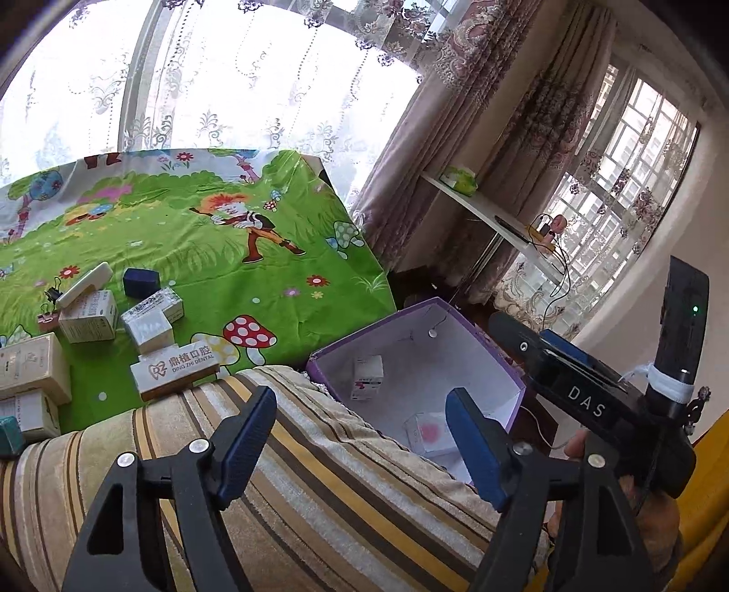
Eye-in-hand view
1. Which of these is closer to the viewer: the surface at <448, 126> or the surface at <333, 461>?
the surface at <333, 461>
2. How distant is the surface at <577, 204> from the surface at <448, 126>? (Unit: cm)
95.5 centimeters
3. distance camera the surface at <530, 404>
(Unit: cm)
131.0 centimeters
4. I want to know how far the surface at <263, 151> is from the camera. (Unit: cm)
63.1 centimeters
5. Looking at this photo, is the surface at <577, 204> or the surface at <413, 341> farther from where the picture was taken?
the surface at <577, 204>
